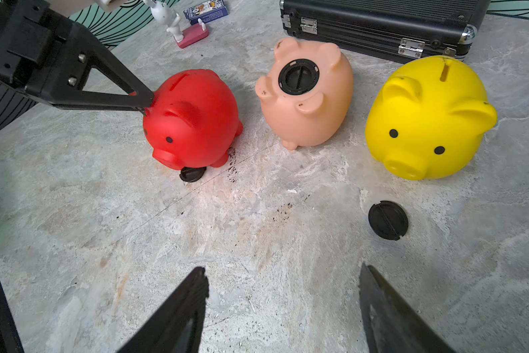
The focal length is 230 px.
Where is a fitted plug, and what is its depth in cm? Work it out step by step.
Pixel: (298, 76)
Opposite edges: (279, 85), (318, 68)
Size in the image = √((318 − 279)² + (85 − 68)²) = 43 px
True size ≈ 4.4 cm
Depth = focal length × true size / size in the image = 230 × 4.4 / 43 = 23.5 cm
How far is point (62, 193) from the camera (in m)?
0.338
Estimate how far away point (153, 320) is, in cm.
6.8
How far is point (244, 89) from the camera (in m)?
0.387
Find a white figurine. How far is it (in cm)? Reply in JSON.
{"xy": [168, 19], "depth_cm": 45.6}
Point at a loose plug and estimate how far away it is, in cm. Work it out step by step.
Pixel: (388, 220)
Opposite edges: (371, 228), (406, 213)
Size in the image = √((406 − 371)² + (228 − 213)²) = 38 px
True size ≈ 3.9 cm
Depth = focal length × true size / size in the image = 230 × 3.9 / 38 = 23.6 cm
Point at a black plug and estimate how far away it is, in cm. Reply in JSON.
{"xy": [191, 174], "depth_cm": 30.7}
